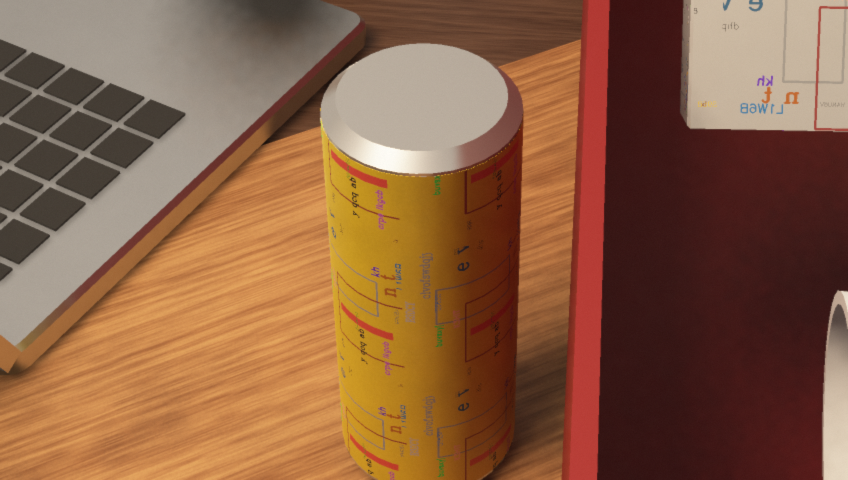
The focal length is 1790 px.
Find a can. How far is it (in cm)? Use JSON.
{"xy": [425, 259], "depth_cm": 46.8}
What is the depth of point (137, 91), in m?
0.665
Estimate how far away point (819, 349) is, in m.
0.576
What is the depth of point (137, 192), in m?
0.624
